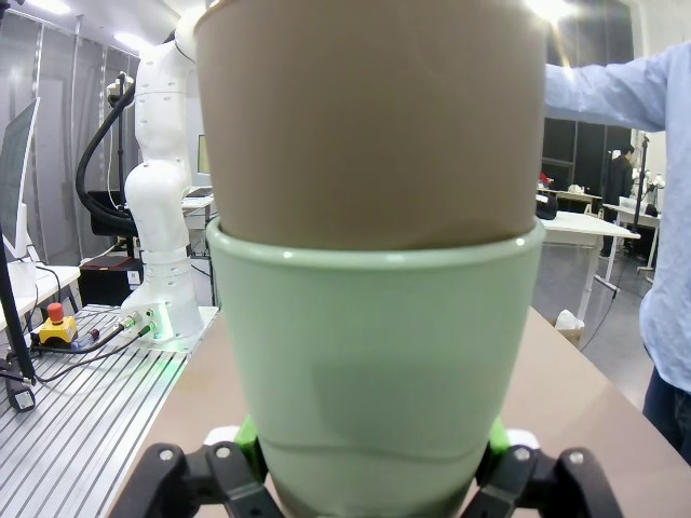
> camera to the spot at pixel [559, 42] distance pls
(Unit: feet)
Approximately 16.7 ft.
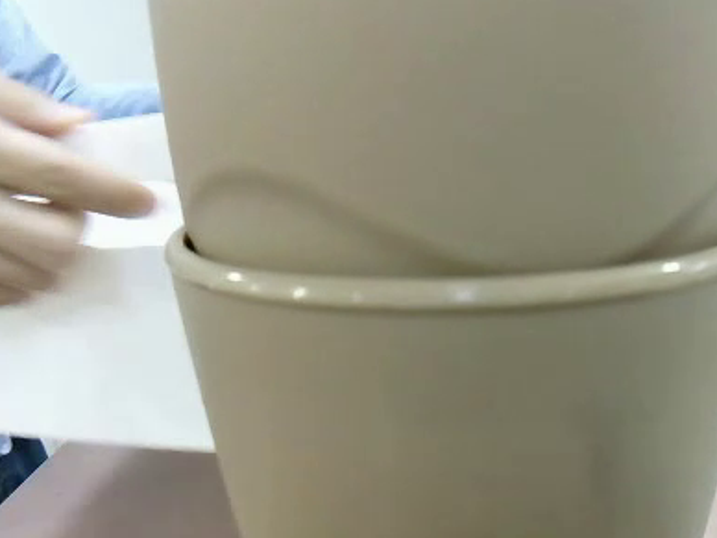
> camera to the spot at pixel [32, 152] distance pls
(Unit: feet)
Approximately 0.7 ft.
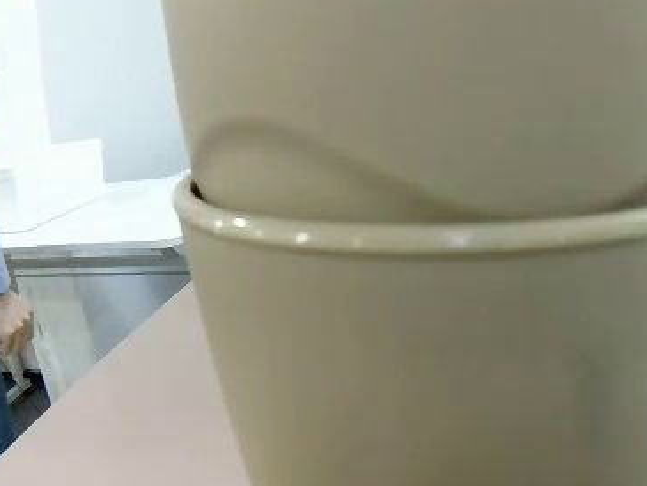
> camera to the spot at pixel [15, 203] distance pls
(Unit: feet)
Approximately 4.3 ft.
